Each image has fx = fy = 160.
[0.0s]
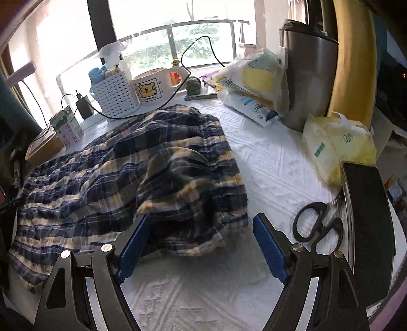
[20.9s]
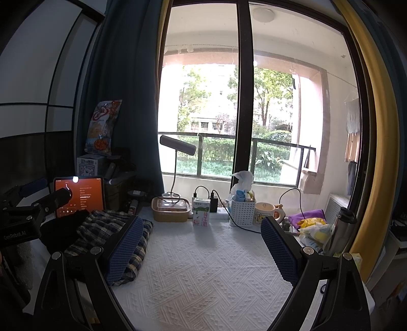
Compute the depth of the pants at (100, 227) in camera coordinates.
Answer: ~39.3 cm
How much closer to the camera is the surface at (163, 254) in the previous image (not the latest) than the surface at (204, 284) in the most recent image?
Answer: 19.9 cm
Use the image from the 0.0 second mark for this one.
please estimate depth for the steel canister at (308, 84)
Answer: ~13.9 cm
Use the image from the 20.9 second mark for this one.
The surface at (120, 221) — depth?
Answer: ~46.6 cm
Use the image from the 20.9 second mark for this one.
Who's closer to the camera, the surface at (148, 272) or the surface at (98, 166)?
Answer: the surface at (148, 272)
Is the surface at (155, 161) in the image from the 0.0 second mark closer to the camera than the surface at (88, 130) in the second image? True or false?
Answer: true
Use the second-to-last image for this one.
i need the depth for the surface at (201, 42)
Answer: ~137.3 cm
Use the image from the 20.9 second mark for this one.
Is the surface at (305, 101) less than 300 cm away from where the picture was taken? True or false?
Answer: true
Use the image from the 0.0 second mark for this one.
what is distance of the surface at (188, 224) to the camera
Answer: ~11.2 cm
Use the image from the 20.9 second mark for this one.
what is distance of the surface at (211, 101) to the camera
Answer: ~163.7 cm
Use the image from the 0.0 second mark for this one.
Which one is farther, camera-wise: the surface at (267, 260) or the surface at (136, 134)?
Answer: the surface at (136, 134)
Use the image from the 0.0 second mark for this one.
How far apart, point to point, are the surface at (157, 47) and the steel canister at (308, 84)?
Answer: ~187.2 cm
